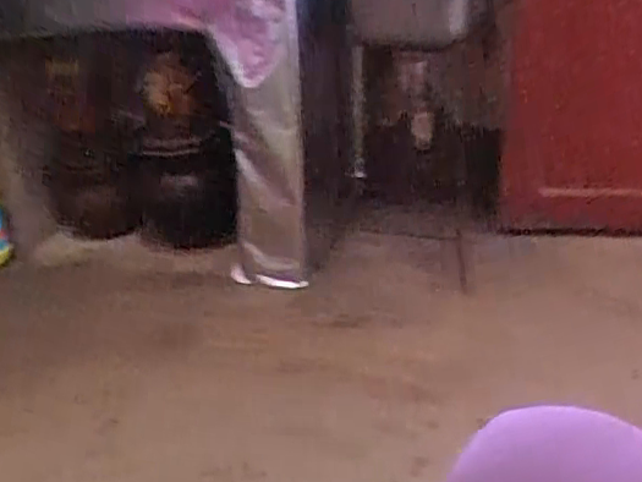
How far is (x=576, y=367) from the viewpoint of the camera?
4.115 ft

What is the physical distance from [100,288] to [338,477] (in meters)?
0.76

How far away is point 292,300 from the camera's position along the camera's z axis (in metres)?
1.36

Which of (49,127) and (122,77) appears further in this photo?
(49,127)

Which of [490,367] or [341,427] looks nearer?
[341,427]

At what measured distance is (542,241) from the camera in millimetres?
1471

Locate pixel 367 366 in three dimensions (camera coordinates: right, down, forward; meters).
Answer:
(0.076, 0.205, 1.152)

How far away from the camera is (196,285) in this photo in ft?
4.60

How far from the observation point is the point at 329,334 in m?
1.22

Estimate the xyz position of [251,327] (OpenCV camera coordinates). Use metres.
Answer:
(-0.128, 0.157, 1.281)

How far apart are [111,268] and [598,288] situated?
98.3cm

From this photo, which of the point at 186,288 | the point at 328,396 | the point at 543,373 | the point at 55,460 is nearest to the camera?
the point at 55,460

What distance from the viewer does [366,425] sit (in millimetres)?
1062

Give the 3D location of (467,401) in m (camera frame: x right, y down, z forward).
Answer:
(0.234, 0.257, 1.126)

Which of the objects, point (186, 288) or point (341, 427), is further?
point (186, 288)

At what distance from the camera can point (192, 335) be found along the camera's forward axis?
4.055 ft

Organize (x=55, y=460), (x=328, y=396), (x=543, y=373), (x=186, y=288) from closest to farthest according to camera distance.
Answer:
(x=55, y=460), (x=328, y=396), (x=543, y=373), (x=186, y=288)

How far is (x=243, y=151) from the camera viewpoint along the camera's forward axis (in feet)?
3.95

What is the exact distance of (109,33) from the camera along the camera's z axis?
1.10 metres

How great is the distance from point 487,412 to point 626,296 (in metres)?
0.43

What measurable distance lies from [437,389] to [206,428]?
372mm

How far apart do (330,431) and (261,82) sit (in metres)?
0.55

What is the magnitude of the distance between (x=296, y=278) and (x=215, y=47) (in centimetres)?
47.3
